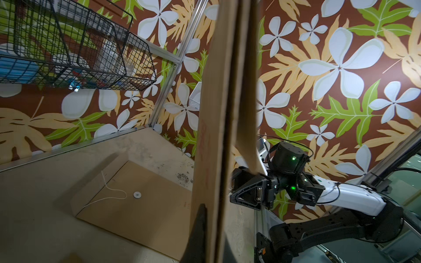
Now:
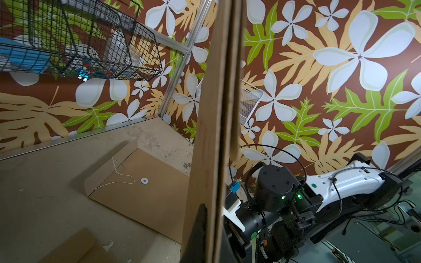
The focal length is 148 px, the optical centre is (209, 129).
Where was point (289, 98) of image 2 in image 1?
[278, 106]
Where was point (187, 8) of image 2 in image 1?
[178, 20]
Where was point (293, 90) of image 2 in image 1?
[281, 99]
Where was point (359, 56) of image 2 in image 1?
[339, 67]
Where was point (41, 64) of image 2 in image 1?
[30, 74]
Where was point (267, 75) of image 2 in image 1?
[257, 84]
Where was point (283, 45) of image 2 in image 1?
[271, 56]
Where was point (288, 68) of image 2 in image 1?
[276, 78]
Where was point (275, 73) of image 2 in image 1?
[265, 82]
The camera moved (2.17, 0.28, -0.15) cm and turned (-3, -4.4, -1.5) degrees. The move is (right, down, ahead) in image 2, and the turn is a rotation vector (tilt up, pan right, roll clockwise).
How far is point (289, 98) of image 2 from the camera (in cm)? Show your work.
Same point in image 1: (278, 106)
Lens distortion: small
Without the rotation = (278, 106) rotated by (3, 4.4, 1.5) degrees = (294, 99)
Parallax in x = 294 - 289 = 5 px, too small to triangulate
Estimated depth: about 66.0 cm
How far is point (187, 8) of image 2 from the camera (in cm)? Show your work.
Same point in image 1: (178, 20)
Lens distortion: small, but non-square pixels can throw off triangulation
Estimated depth: about 63.8 cm
